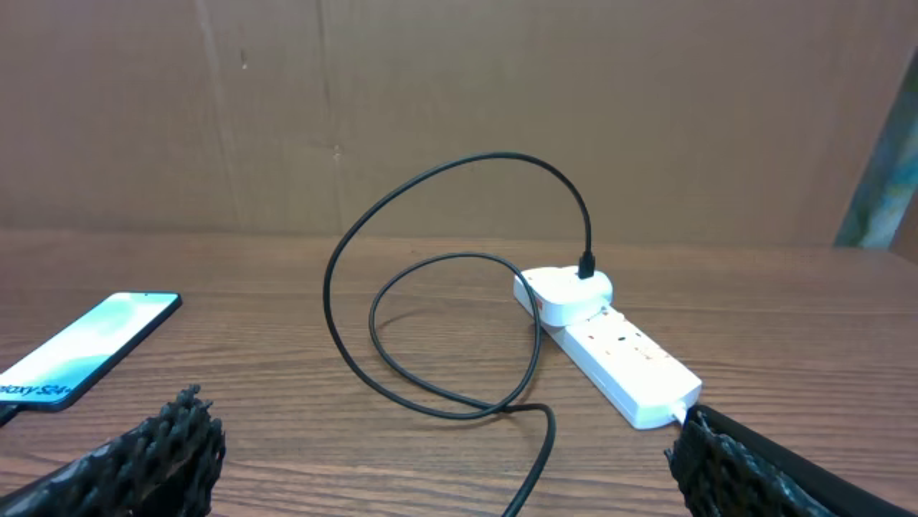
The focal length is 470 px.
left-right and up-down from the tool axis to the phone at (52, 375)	0.321 m to the left / 0.167 m down
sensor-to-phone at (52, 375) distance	0.366 m
